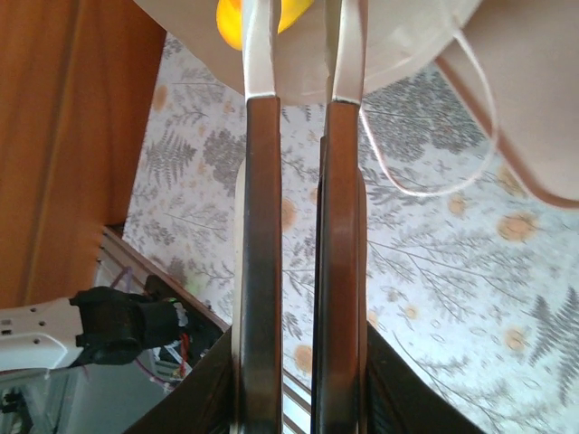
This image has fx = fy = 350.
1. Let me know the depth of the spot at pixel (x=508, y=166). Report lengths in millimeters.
253 millimeters
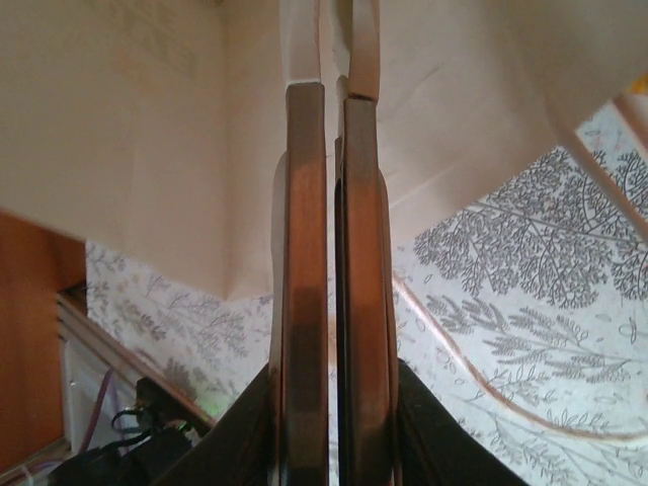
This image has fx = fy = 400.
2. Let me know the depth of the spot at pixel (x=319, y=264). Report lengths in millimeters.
79 millimeters
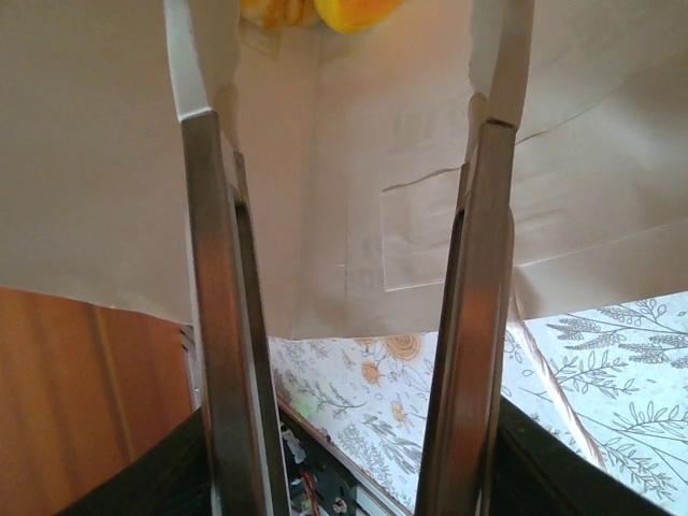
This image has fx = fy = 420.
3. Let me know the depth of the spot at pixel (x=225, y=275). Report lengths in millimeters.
72 millimeters
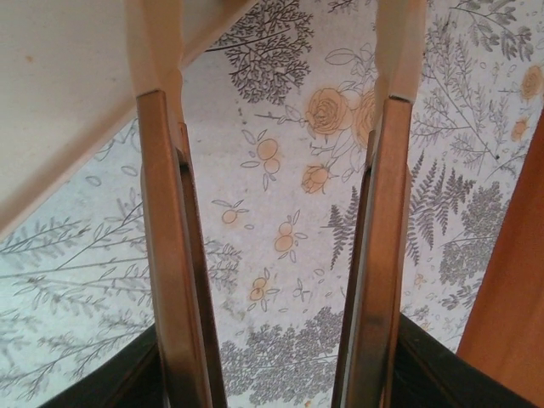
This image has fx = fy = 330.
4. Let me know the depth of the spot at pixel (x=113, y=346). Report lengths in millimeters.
175 millimeters
